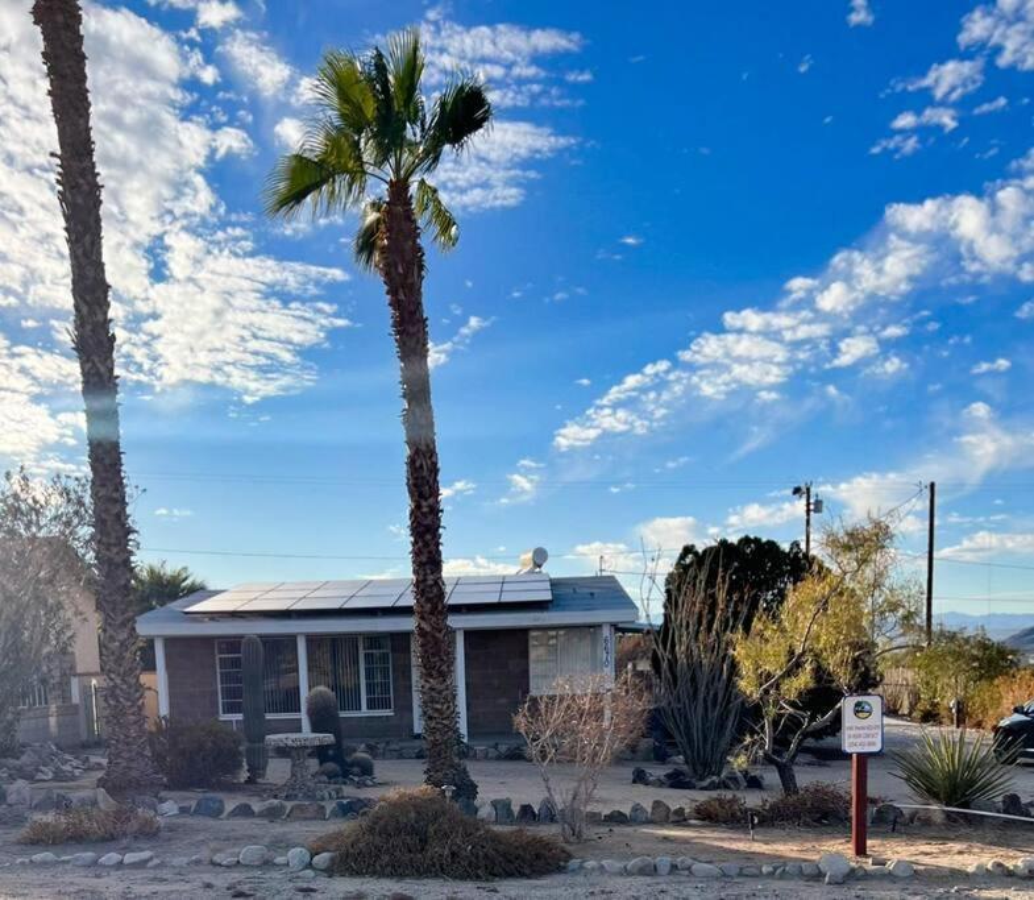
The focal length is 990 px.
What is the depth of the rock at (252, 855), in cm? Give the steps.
Endpoints: (238, 855), (270, 855)
True span ≈ 28.4 cm
Span in the image = 270 - 238 = 32 px
Distance from the camera = focal length * true span / span in the image = 990 * 28.4 / 32 = 878.6 cm
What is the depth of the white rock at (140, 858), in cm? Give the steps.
Endpoints: (122, 860), (153, 857)
True span ≈ 27.8 cm
Span in the image = sqrt((153 - 122)^2 + (860 - 857)^2) = 31 px
Distance from the camera = focal length * true span / span in the image = 990 * 27.8 / 31 = 887.8 cm
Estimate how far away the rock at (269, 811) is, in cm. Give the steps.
Endpoints: (255, 809), (286, 812)
True span ≈ 35.4 cm
Span in the image = sqrt((286 - 255)^2 + (812 - 809)^2) = 31 px
Distance from the camera = focal length * true span / span in the image = 990 * 35.4 / 31 = 1130.5 cm
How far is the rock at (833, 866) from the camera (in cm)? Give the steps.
Endpoints: (818, 866), (853, 866)
True span ≈ 28.2 cm
Span in the image = 853 - 818 = 35 px
Distance from the camera = focal length * true span / span in the image = 990 * 28.2 / 35 = 797.7 cm
